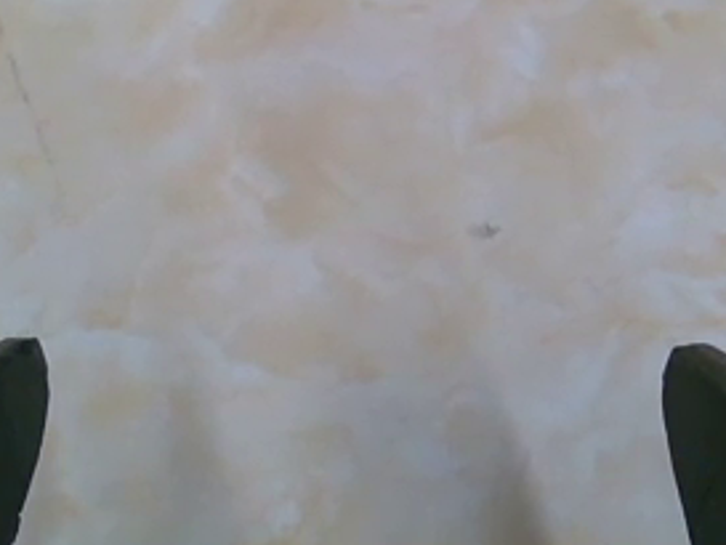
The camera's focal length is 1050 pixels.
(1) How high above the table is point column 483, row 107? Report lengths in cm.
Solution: 0.0
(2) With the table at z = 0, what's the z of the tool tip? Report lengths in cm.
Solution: 6.5
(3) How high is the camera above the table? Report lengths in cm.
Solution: 20.2
